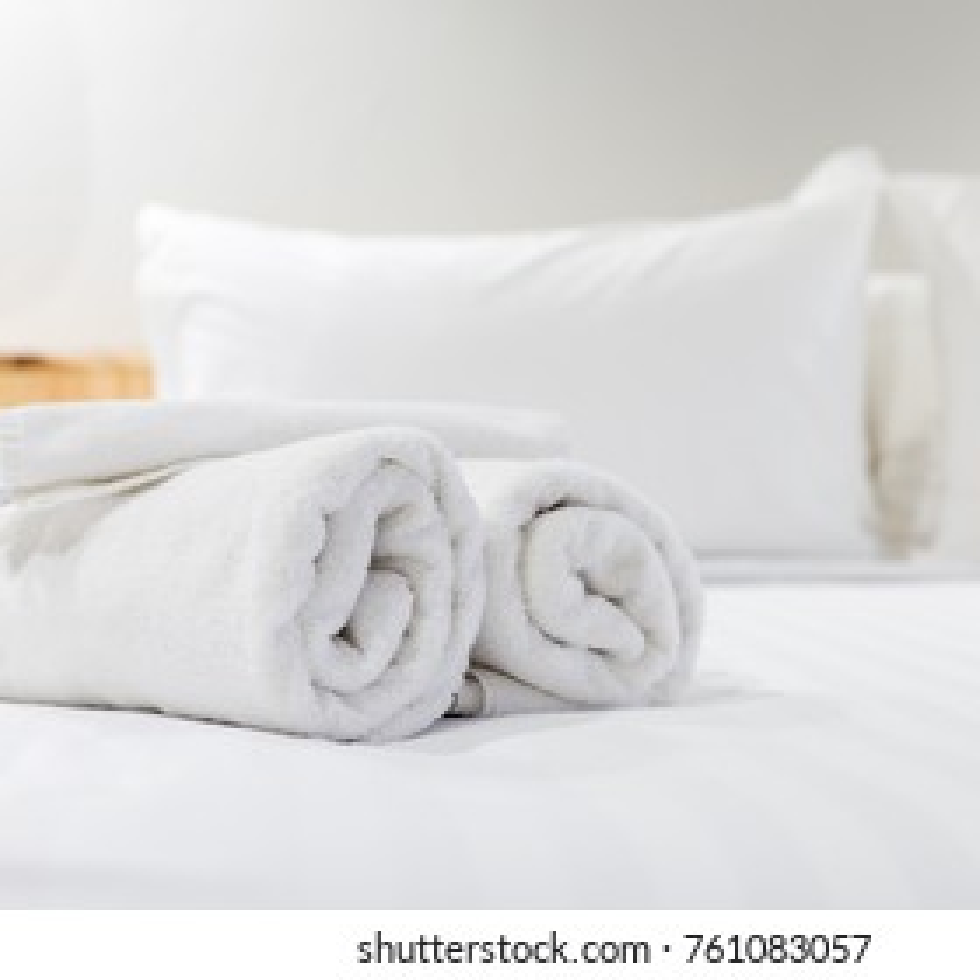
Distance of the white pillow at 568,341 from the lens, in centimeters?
240.0 cm or so.
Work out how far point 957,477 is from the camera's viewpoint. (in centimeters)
248.3 cm or so.
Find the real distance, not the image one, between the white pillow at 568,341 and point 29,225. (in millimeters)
roughly 662 mm
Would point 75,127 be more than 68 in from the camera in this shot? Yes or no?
Yes
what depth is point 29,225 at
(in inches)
Roughly 109.8 in from the viewpoint.
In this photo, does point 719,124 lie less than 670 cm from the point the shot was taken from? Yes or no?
Yes
